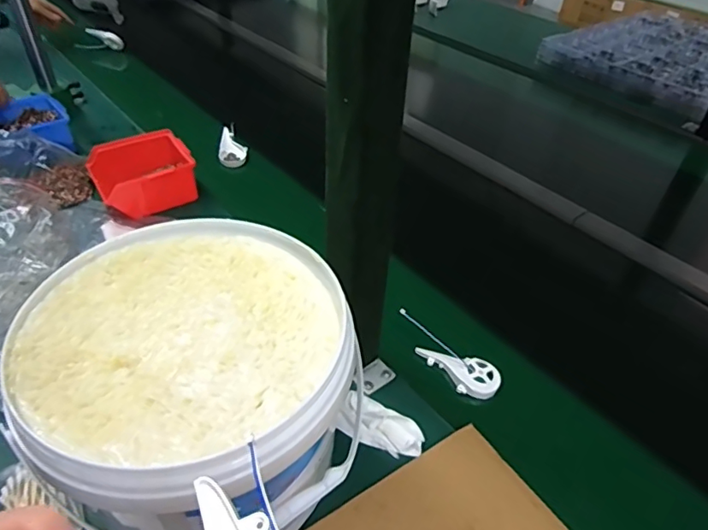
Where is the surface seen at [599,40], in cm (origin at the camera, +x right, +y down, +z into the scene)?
(62.5, -57.0, 134.4)

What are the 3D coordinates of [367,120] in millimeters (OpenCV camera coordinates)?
(10, -103, 379)

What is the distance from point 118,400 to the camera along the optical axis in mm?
344

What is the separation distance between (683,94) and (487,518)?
3.385 ft

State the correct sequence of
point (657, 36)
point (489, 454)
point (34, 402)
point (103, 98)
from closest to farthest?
point (34, 402)
point (489, 454)
point (103, 98)
point (657, 36)

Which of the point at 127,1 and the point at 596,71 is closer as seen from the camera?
the point at 596,71

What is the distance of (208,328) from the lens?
379 millimetres

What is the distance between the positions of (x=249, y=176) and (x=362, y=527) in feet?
2.080

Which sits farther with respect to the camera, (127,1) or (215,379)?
(127,1)

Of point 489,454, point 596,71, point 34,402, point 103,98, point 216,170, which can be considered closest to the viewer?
point 34,402

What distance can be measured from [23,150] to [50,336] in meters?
0.493

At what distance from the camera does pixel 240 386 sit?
1.145 ft

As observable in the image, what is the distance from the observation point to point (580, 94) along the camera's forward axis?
4.353ft

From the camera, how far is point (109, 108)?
1.068 m

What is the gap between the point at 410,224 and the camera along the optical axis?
1.128 meters

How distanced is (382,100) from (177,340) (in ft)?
0.727

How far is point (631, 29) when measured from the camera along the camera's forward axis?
1433 millimetres

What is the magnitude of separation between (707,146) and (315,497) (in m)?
1.069

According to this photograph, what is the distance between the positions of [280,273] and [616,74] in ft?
3.554

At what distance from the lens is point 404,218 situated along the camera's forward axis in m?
1.115

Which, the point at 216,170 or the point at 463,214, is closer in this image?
the point at 216,170

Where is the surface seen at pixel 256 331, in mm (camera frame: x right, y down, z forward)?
(-71, 48, 383)

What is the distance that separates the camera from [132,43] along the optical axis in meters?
1.559
